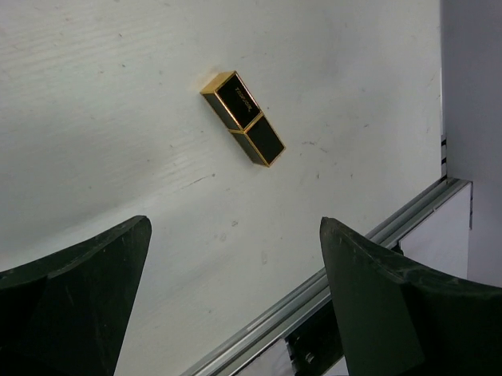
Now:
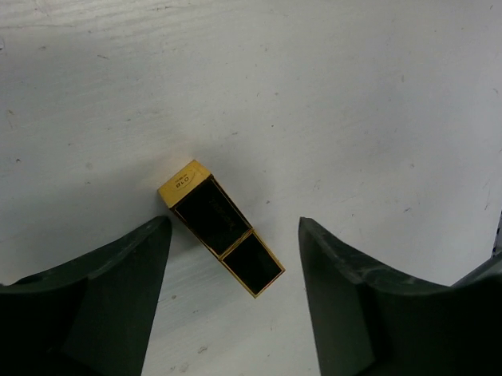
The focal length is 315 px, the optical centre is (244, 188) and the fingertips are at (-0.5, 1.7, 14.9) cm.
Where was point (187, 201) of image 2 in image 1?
[223, 87]
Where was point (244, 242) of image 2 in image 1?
[258, 121]
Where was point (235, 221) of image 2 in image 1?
[251, 105]
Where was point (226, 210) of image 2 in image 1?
[245, 96]
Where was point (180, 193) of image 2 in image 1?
[218, 85]
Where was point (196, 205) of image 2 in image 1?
[228, 91]
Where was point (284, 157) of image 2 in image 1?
[275, 76]
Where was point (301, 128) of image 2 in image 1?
[283, 56]
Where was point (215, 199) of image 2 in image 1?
[239, 88]
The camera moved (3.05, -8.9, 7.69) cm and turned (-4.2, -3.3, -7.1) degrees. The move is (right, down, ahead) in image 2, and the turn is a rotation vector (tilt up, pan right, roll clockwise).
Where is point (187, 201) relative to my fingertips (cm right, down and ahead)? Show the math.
Same point in image 1: (223, 87)
Lens distortion: small
Corrected for the turn = (223, 87) rotated by (4.2, 3.3, 7.1) degrees = (255, 60)
Parallax in y = 60 - 201 = -141 px
Pixels from centre = 60 - 188 = -128 px
Depth = (focal length * move down - pixels from centre * move ahead) / parallax = (315 * (-8.9) - (-128) * 7.69) / (-141) = (-2803.5 - (-984.32)) / (-141) = -1819.18 / (-141) = 12.9 cm
Right of the camera = (x - centre x) * depth / focal length = (187 - 244) * 12.9 / 315 = -2.3 cm
Down from the camera = (y - centre y) * depth / focal length = (201 - 188) * 12.9 / 315 = 0.5 cm
From the fingertips = (right, down, depth) - fingertips = (-2.3, 0.5, 12.9) - (-0.5, 1.7, 14.9) = (-1.8, -1.2, -2.0) cm
Is that point where the fingertips would close? no
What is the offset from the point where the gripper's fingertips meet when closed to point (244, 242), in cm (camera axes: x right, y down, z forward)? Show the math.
Same point in image 1: (258, 121)
Lens distortion: small
Corrected for the turn = (258, 121) rotated by (4.2, 3.3, 7.1) degrees = (286, 100)
Parallax in y = 100 - 242 = -142 px
Pixels from centre = 100 - 188 = -88 px
Depth = (focal length * move down - pixels from centre * move ahead) / parallax = (315 * (-8.9) - (-88) * 7.69) / (-142) = (-2803.5 - (-676.72)) / (-142) = -2126.78 / (-142) = 15.0 cm
Right of the camera = (x - centre x) * depth / focal length = (244 - 244) * 15.0 / 315 = 0.0 cm
Down from the camera = (y - centre y) * depth / focal length = (242 - 188) * 15.0 / 315 = 2.6 cm
From the fingertips = (right, down, depth) - fingertips = (0.0, 2.6, 15.0) - (-0.5, 1.7, 14.9) = (0.5, 0.9, 0.1) cm
Is that point where the fingertips would close? yes
